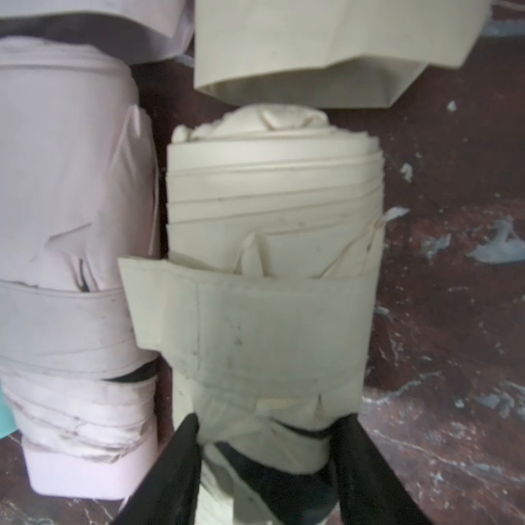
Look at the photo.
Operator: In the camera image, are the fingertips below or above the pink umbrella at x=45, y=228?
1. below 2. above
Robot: 1
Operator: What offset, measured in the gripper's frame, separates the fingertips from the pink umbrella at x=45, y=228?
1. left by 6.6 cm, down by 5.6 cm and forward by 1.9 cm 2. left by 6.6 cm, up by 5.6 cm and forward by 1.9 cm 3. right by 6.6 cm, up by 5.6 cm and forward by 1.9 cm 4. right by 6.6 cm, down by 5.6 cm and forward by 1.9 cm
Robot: 2
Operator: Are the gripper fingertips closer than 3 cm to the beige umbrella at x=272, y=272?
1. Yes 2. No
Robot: 2
